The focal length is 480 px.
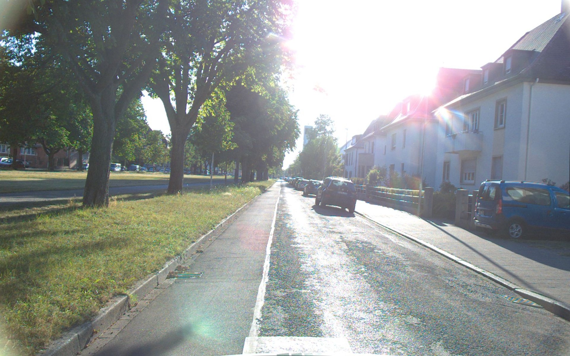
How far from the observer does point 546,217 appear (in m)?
15.3

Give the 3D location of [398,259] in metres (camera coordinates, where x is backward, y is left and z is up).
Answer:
(-10.32, -2.35, -1.72)

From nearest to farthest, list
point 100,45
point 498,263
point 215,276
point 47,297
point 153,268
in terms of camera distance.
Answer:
point 47,297 < point 153,268 < point 215,276 < point 100,45 < point 498,263

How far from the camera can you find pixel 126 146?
75834 mm

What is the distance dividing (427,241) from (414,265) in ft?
17.6

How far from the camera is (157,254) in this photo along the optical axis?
8.40 metres

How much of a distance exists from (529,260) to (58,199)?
48.8 feet

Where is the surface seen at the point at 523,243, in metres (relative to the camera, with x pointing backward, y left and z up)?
(-14.31, -6.97, -1.95)

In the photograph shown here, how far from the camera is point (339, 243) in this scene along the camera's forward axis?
39.4ft

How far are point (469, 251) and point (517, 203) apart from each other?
3.74 metres

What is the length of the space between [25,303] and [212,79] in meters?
18.1

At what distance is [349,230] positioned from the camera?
15.4 meters

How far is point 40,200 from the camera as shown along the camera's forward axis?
50.8ft

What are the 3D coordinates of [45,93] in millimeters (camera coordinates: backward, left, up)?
(-20378, 10373, 3326)

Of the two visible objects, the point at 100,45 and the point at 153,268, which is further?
the point at 100,45

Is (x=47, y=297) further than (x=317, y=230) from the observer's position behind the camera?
No

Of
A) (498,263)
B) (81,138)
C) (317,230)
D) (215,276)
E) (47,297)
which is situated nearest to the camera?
(47,297)

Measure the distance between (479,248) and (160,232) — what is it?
8.44 m

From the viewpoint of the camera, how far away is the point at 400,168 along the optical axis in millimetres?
47540

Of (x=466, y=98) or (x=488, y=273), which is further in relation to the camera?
(x=466, y=98)

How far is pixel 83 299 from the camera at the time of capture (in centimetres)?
527

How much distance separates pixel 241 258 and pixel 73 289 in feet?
14.5

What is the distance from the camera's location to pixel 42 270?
6.19 meters
